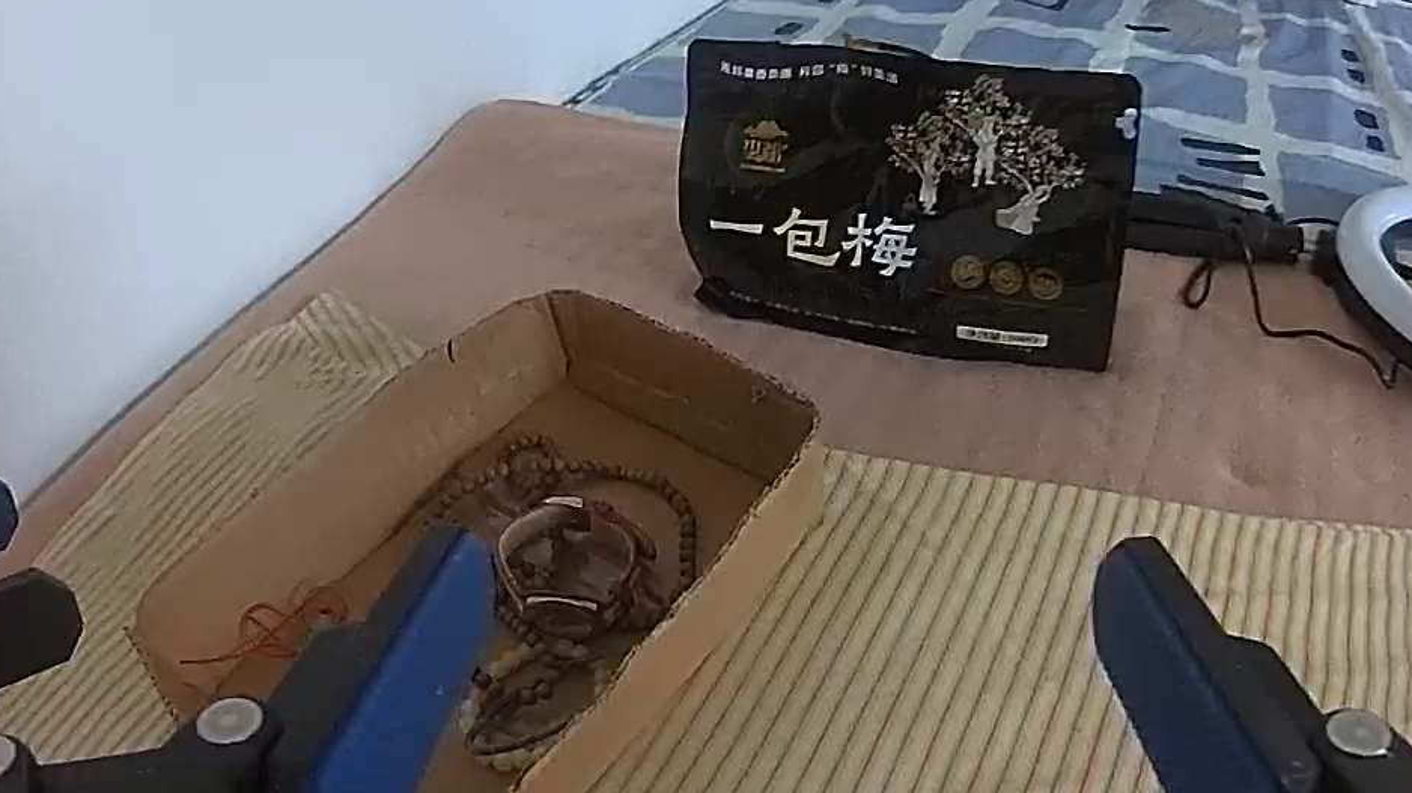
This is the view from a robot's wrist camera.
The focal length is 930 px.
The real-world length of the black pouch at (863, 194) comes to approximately 0.231 m.
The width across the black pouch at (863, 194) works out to 0.151 m.
